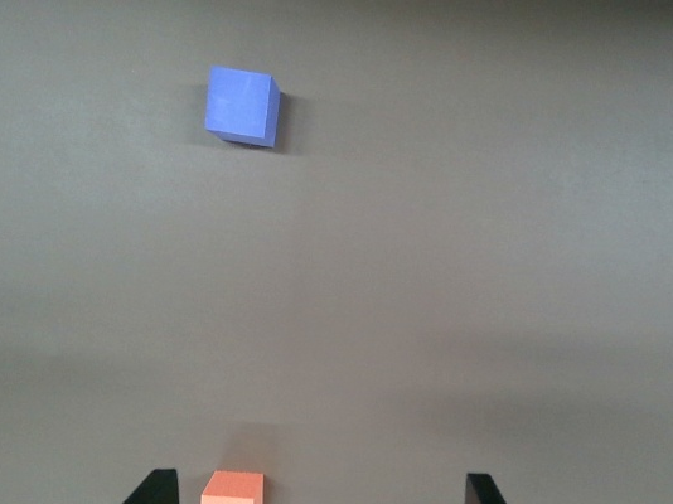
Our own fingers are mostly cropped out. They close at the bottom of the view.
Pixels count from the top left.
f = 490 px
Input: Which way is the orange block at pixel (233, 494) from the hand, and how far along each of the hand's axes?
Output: 12.8 centimetres left, 20.1 centimetres down, 37.0 centimetres forward.
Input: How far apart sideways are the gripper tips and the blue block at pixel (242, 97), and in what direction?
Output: 9.9 centimetres left.
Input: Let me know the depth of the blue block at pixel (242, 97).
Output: Roughly 47.1 centimetres.
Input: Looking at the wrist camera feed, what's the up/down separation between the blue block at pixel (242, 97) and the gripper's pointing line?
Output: 22.3 centimetres up.
